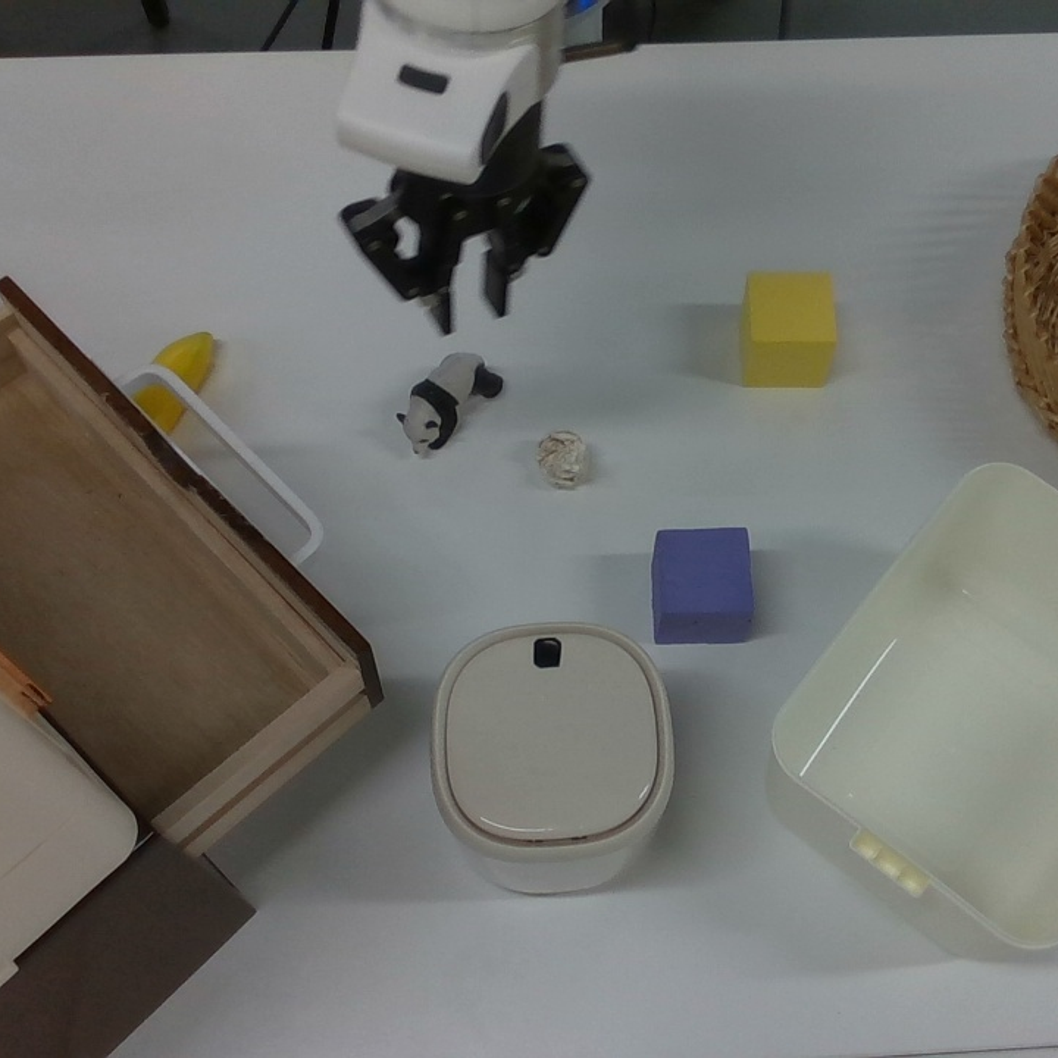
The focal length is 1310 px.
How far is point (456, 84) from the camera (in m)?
0.55
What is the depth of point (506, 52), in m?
0.56
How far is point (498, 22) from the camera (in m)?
0.55
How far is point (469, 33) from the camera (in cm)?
55.1
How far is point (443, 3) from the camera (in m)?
0.54
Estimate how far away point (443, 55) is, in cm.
55.6
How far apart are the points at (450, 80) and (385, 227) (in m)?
0.13
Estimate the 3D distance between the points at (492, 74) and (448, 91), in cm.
2.0
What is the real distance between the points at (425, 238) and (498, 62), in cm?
15.9
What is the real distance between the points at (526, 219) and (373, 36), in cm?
18.8
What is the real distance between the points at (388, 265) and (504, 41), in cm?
15.9
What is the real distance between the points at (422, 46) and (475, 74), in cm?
2.6
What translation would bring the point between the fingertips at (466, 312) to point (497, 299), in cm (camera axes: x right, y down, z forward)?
1.9, -0.6, -0.9
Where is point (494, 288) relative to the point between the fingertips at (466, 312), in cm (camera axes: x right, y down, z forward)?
1.7, -1.2, -1.2
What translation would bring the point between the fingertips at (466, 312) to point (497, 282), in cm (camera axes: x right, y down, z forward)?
2.0, -1.3, -2.0
